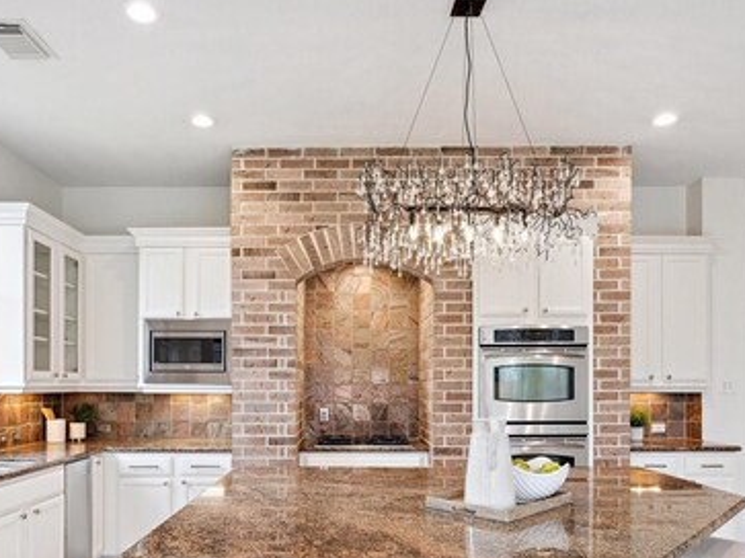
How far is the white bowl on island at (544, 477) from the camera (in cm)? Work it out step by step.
Edges: (511, 471), (570, 471)
Physical size: about 20.5 cm
Size in pixels = 570 - 511 = 59 px
Focal length: about 660 px
Distance from the camera = focal length * physical size / size in pixels = 660 * 20.5 / 59 = 229.3 cm
